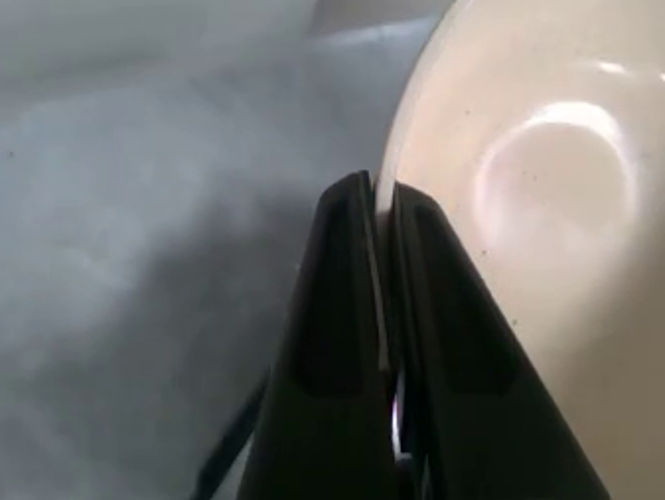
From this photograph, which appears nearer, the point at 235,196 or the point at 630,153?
the point at 630,153

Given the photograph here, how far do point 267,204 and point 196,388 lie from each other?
0.212 meters

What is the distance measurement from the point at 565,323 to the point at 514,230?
30 mm

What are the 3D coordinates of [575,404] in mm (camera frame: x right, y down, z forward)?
(65, 41, 170)

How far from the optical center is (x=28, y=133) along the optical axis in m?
0.648

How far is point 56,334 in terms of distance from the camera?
2.175 ft

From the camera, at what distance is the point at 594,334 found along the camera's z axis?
17.5 centimetres

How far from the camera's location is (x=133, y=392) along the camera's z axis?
68.0 cm

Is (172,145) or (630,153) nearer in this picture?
(630,153)

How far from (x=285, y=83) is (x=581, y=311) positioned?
0.575m

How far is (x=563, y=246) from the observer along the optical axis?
0.565 ft

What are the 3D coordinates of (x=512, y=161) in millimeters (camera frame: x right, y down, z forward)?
(47, -23, 166)

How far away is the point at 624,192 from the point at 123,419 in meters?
0.621

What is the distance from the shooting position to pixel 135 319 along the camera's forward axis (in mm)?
677

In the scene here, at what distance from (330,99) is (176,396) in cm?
36.4

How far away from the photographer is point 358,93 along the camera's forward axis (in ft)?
2.345

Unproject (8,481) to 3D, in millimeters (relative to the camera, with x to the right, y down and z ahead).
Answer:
(-335, 239, 663)

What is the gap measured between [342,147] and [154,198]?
8.32 inches

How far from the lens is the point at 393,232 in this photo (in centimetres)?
11.3

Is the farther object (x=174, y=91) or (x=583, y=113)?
(x=174, y=91)

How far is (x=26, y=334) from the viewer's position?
2.158 ft
